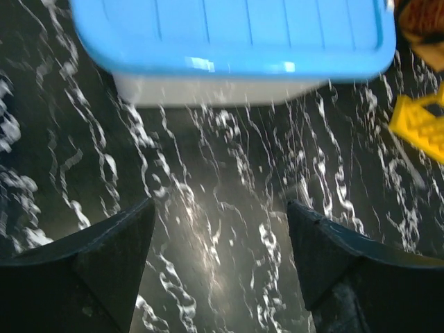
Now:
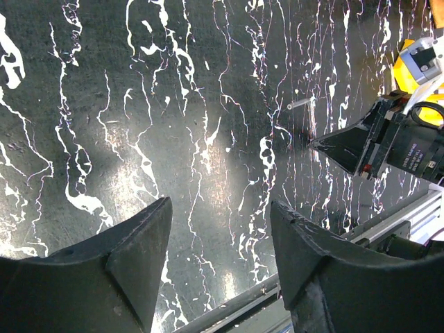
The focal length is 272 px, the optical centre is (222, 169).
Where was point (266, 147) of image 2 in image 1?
[265, 231]
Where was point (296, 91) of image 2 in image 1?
[284, 179]
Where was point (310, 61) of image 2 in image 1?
[292, 151]
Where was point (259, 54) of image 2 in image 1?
[243, 164]
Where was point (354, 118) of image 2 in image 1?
[355, 183]
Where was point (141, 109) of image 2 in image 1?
[160, 230]
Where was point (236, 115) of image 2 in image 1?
[233, 215]
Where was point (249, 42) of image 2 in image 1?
[232, 159]
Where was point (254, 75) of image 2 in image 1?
[242, 180]
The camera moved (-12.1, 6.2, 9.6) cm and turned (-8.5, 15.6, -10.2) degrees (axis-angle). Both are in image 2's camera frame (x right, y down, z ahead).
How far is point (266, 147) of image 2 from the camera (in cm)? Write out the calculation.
Same point in image 1: (265, 231)
Lens distortion: small
Corrected for the turn = (265, 231) rotated by (8.5, -15.6, 10.2) degrees = (183, 189)
Shift in x = 183 - 266 = -83 px
Pixels from centre = 183 - 222 = -39 px
Depth = (focal length × move right - pixels from centre × move ahead) / shift = (272 × (-12.1) - (-39) × 9.6) / (-83) = (-3291.2 - (-374.4)) / (-83) = -2916.8 / (-83) = 35.1 cm
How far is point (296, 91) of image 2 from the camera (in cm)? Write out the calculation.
Same point in image 1: (284, 179)
Lens distortion: small
Corrected for the turn = (284, 179) rotated by (8.5, -15.6, 10.2) degrees = (210, 143)
Shift in x = 210 - 296 = -86 px
Pixels from centre = 210 - 222 = -12 px
Depth = (focal length × move right - pixels from centre × move ahead) / shift = (272 × (-12.1) - (-12) × 9.6) / (-86) = (-3291.2 - (-115.2)) / (-86) = -3176 / (-86) = 36.9 cm
